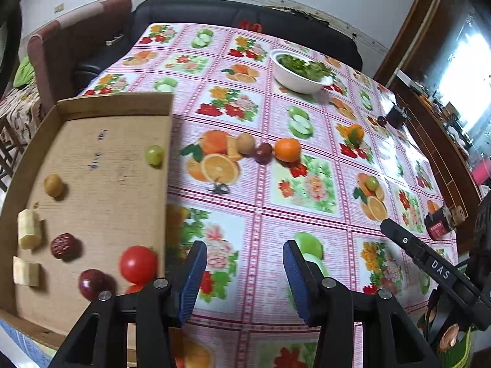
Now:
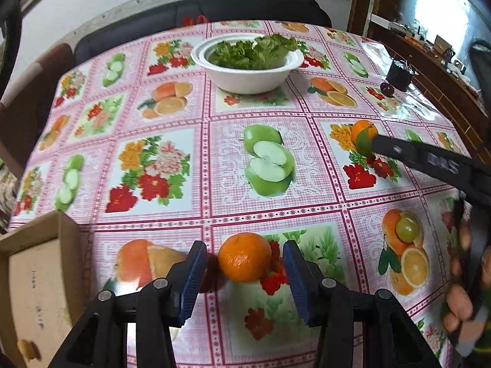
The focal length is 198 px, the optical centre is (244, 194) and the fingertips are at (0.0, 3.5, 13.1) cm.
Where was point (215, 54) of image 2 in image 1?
[281, 60]
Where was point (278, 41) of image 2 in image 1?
[321, 67]
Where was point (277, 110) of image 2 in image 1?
[308, 104]
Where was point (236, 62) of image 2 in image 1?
[294, 70]
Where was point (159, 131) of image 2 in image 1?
[238, 88]
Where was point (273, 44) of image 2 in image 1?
[318, 68]
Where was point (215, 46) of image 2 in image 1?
[282, 55]
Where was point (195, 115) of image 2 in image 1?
[261, 89]
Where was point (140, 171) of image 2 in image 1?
[225, 101]
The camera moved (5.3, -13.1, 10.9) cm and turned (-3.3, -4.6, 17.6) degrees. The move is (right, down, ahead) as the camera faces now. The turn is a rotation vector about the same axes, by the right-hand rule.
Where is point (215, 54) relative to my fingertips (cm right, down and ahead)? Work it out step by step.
Match in image 1: (281, 60)
Lens distortion: too large to triangulate
Depth ≈ 21.6 cm
Right of the camera ≈ -3.9 cm
Down from the camera ≈ -18.8 cm
Offset = (right, down, depth) − fingertips = (-3.9, -18.8, 21.6) − (0.0, 3.5, 13.1) = (-3.9, -22.3, 8.5) cm
Between the fingers? no
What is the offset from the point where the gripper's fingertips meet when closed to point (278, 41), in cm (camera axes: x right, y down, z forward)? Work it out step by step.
Match in image 1: (321, 67)
Lens distortion: too large to triangulate
Depth ≈ 19.9 cm
Right of the camera ≈ 4.4 cm
Down from the camera ≈ -20.1 cm
Offset = (right, down, depth) − fingertips = (4.4, -20.1, 19.9) − (0.0, 3.5, 13.1) = (4.4, -23.6, 6.8) cm
Between the fingers? no
